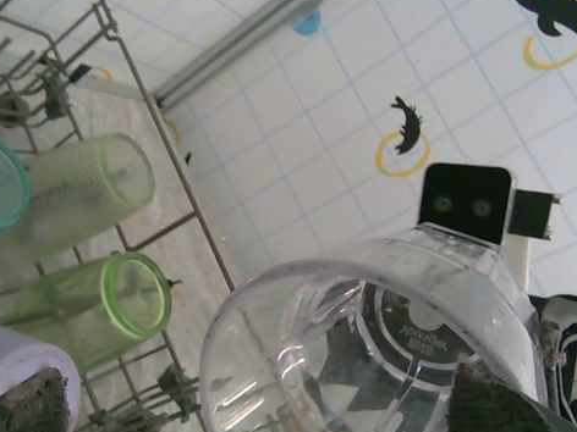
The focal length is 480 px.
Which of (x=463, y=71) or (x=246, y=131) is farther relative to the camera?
(x=246, y=131)

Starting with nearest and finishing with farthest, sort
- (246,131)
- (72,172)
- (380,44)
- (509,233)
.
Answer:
1. (509,233)
2. (72,172)
3. (380,44)
4. (246,131)

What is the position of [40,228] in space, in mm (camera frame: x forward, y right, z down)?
(330, -177, 9)

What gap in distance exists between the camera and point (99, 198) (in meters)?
0.316

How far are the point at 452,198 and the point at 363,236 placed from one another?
1.684 ft

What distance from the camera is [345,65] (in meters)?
0.747

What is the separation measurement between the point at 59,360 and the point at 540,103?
67.4 centimetres

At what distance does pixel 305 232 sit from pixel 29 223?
50.6 cm

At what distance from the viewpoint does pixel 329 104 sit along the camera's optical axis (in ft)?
2.492

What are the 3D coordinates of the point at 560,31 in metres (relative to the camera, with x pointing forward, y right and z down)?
(0.655, 0.355, -0.242)

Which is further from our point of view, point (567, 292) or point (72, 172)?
point (567, 292)

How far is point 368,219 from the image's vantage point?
0.753 metres

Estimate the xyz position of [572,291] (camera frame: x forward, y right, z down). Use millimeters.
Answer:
(672, 385, 102)

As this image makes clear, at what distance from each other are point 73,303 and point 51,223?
0.062m

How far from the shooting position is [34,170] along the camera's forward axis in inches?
12.74

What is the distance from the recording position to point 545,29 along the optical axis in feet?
2.164

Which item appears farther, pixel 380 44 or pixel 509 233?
pixel 380 44

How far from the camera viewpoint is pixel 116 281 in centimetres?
31.5

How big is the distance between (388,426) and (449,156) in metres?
0.611

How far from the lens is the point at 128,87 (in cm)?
76.0

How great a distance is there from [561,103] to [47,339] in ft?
2.205

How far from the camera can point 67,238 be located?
0.340 m

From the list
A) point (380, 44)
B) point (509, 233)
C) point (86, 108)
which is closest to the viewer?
point (509, 233)
